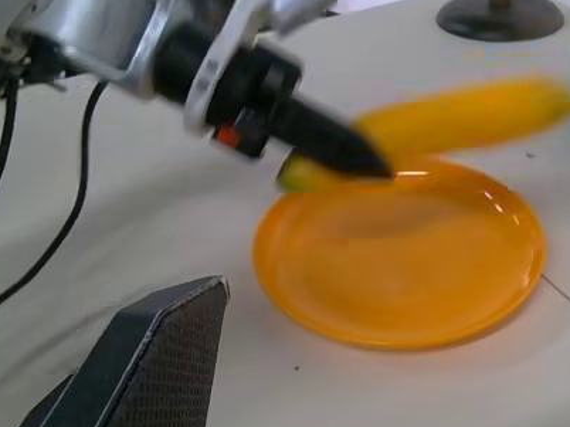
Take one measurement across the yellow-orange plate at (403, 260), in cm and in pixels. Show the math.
True size ≈ 19.3 cm
Edges: (268, 293), (540, 228)
Size in the image = √((540 - 268)² + (293 - 228)²) = 280 px
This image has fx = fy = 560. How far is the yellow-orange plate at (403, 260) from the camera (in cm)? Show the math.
Depth = focal length × true size / size in the image = 560 × 19.3 / 280 = 38.6 cm
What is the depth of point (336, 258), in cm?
39.6
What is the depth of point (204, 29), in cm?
29.4
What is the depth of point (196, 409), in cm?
8.5
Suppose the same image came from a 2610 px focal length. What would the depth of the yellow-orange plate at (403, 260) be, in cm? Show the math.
Depth = focal length × true size / size in the image = 2610 × 19.3 / 280 = 179.9 cm
